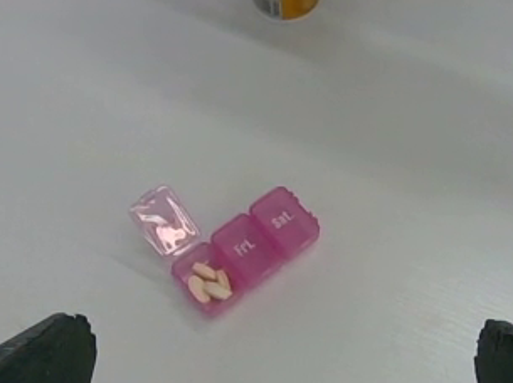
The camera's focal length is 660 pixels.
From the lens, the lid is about 15 in away.
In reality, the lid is 1 in wide.
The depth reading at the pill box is 15 in.
